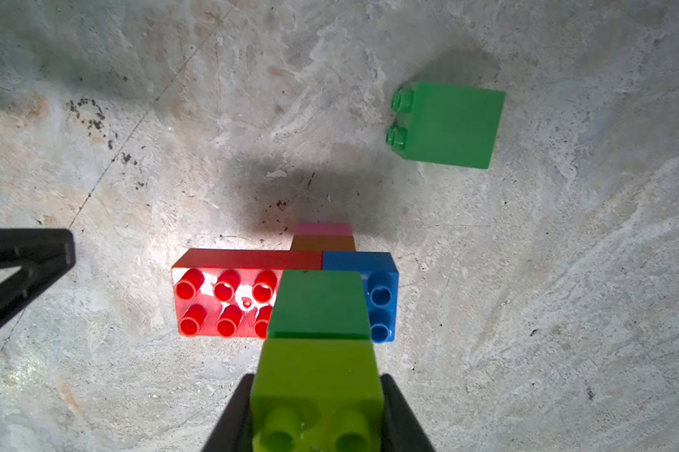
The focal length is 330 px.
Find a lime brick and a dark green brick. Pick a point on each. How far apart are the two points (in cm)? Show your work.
Lime brick: pixel (317, 387), depth ≈ 7.6 cm
Dark green brick: pixel (318, 304), depth ≈ 10.8 cm
Offset across the image ≈ 0.9 cm
Depth offset = 10.8 - 7.6 = 3.2 cm
Total distance = √(offset across the image² + depth offset²) = √(0.9² + 3.2²) = 3.3 cm
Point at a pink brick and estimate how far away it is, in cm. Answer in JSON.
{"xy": [323, 229], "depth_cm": 18.3}
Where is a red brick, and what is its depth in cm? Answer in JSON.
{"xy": [223, 296], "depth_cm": 13.7}
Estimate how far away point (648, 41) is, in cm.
16.1
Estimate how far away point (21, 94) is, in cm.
18.0
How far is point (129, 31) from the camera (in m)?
0.170
